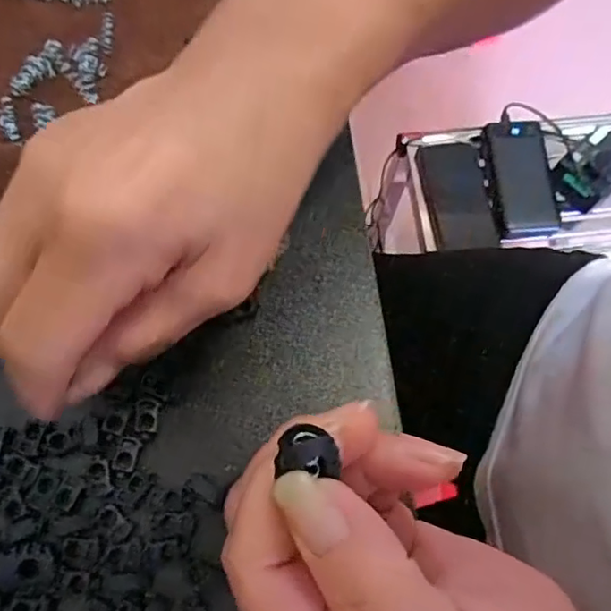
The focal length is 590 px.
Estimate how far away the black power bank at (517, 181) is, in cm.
76.2
